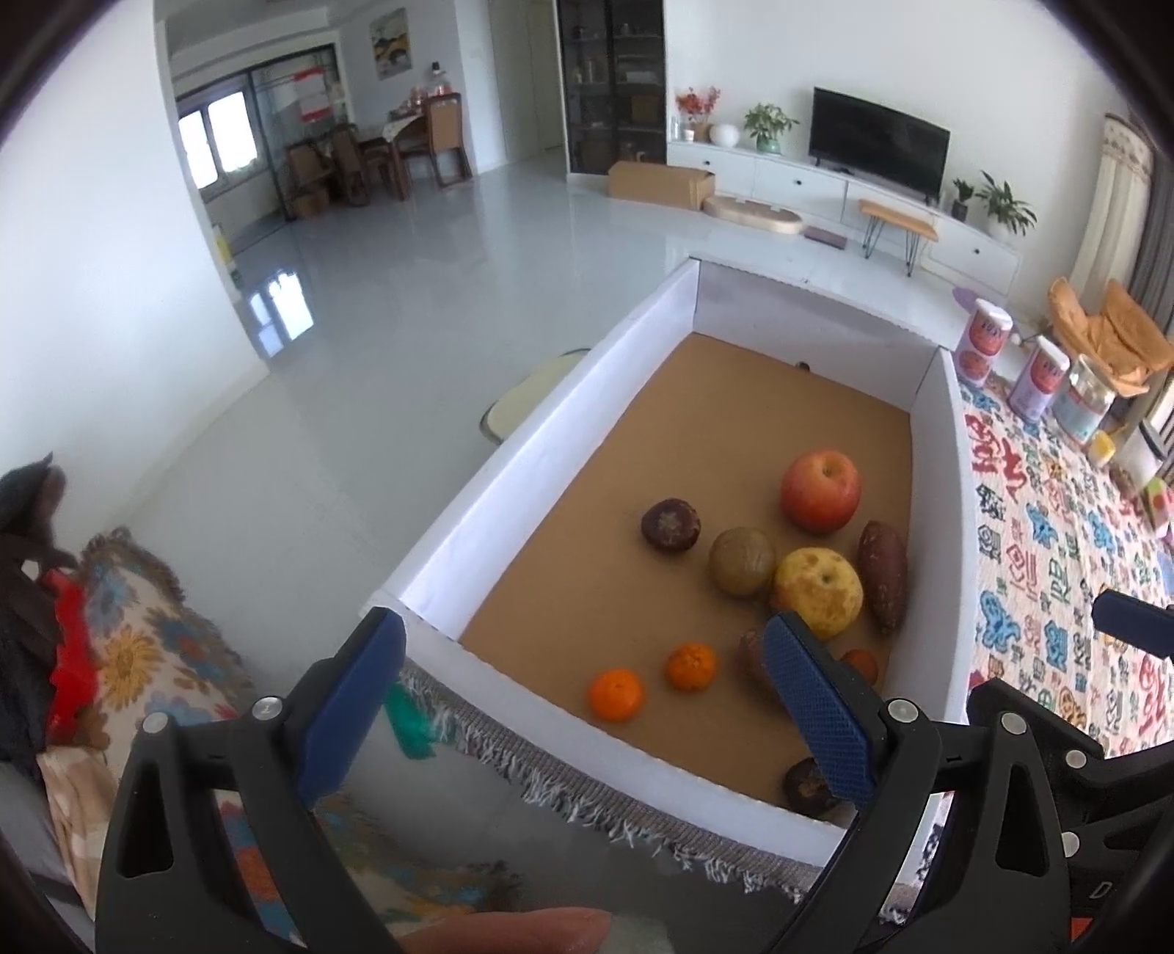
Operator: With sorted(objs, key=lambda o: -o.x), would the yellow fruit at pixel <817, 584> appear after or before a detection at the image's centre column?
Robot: before
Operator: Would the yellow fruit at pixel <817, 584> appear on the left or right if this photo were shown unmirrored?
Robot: right
